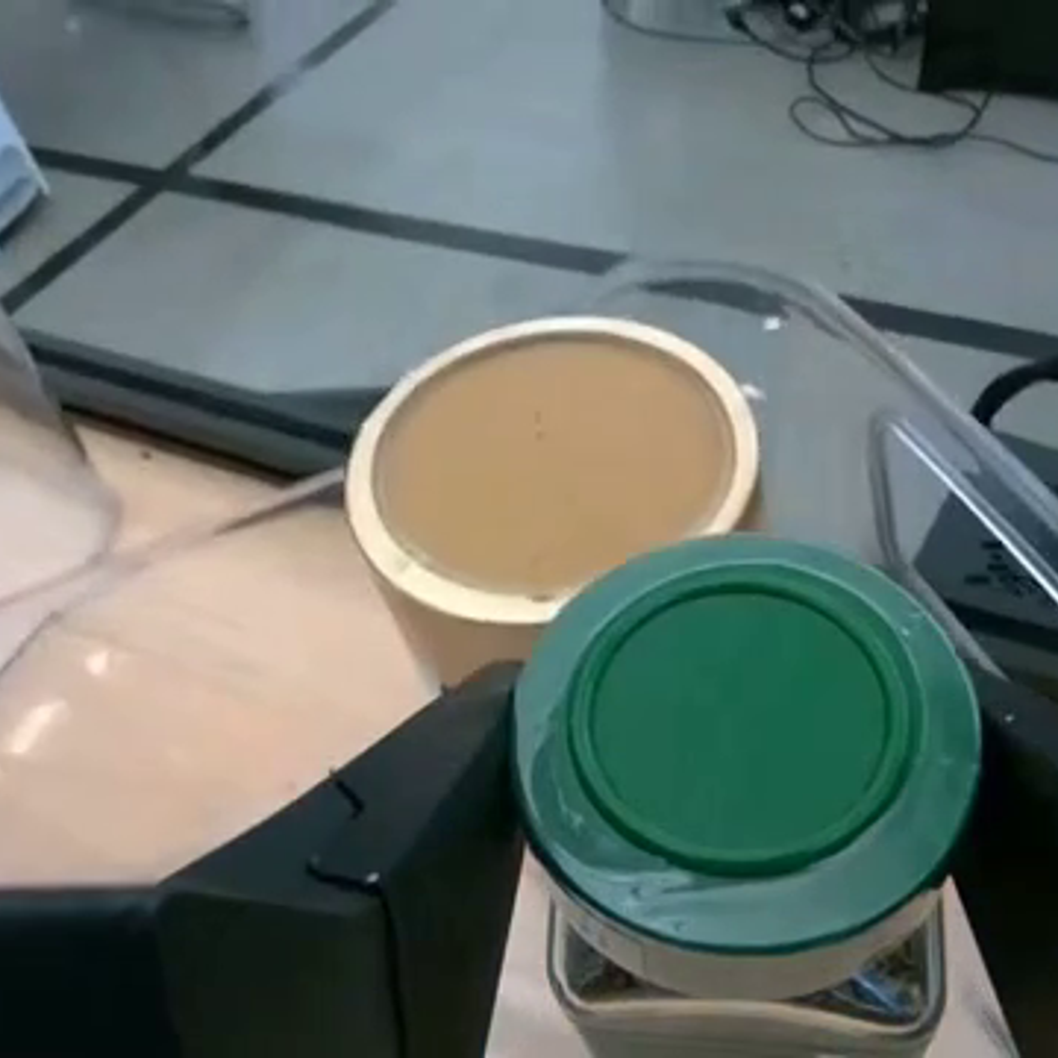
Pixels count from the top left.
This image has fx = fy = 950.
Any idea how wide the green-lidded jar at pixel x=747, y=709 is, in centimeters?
roughly 4.1 centimeters
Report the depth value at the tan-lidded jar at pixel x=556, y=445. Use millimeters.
roughly 134 millimeters
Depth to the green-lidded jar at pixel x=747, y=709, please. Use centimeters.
roughly 8.6 centimeters
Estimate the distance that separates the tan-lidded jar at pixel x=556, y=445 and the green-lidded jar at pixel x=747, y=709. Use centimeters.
roughly 6.0 centimeters
